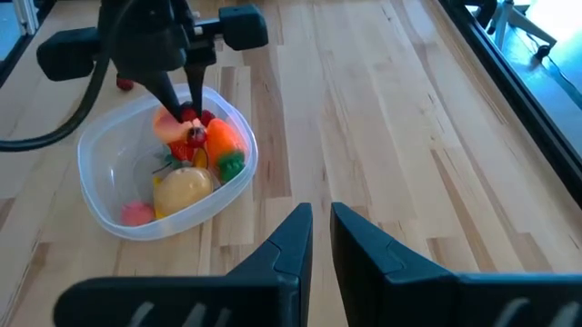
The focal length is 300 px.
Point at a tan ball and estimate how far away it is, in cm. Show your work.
Position in the image: (185, 187)
Endpoints: (155, 201), (209, 174)
Span in pixels = sqrt((209 - 155)^2 + (201 - 174)^2) = 60 px
Real span: about 5.9 cm
Distance = focal length * real span / span in pixels = 300 * 5.9 / 60 = 29.5 cm
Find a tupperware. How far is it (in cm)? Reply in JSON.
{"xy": [120, 148], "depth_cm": 34.5}
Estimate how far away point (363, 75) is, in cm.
44.8
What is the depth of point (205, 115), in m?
0.348
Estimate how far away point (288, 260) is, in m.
0.064
